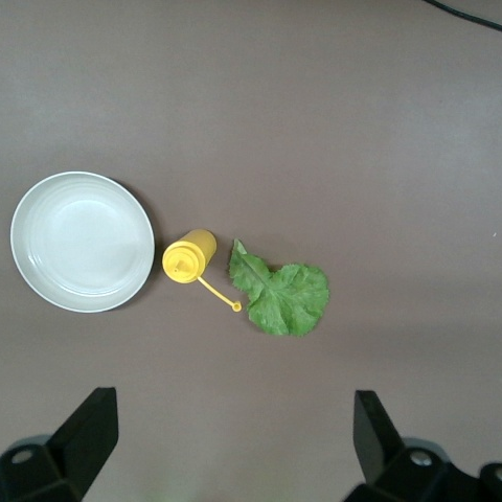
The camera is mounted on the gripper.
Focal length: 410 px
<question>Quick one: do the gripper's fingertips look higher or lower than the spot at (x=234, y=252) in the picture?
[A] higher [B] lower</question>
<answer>[B] lower</answer>
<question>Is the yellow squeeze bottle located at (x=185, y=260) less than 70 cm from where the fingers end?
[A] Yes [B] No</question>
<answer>[A] Yes</answer>
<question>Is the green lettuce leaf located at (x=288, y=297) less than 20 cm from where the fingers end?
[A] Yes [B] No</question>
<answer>[B] No</answer>
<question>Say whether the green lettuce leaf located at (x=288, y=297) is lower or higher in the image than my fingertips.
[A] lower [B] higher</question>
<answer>[B] higher</answer>
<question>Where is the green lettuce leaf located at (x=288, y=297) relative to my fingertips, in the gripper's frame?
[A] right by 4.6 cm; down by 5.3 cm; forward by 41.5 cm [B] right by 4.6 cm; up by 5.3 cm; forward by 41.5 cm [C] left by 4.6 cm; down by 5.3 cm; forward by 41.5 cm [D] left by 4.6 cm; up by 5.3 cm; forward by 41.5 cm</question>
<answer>[A] right by 4.6 cm; down by 5.3 cm; forward by 41.5 cm</answer>
